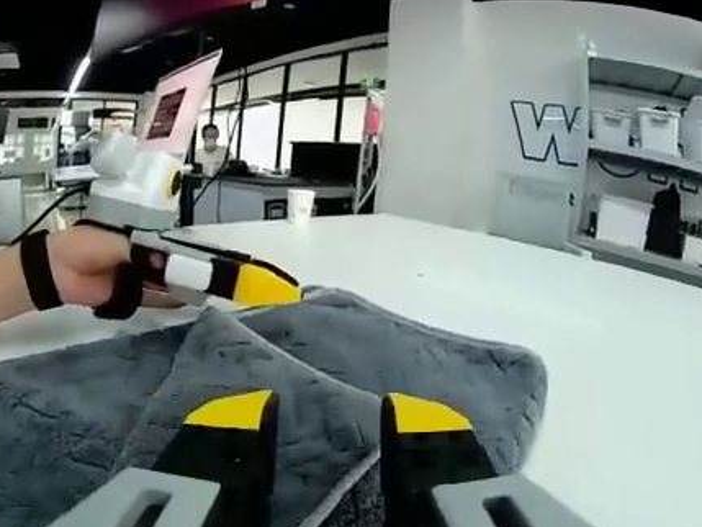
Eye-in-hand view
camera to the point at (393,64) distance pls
Roughly 102.7 inches.
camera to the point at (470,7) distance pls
Roughly 85.5 inches.
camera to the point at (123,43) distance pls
Roughly 22.0 inches.
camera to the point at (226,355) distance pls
Roughly 7.5 inches.
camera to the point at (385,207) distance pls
Roughly 115.0 inches.
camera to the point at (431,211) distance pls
Roughly 106.2 inches.
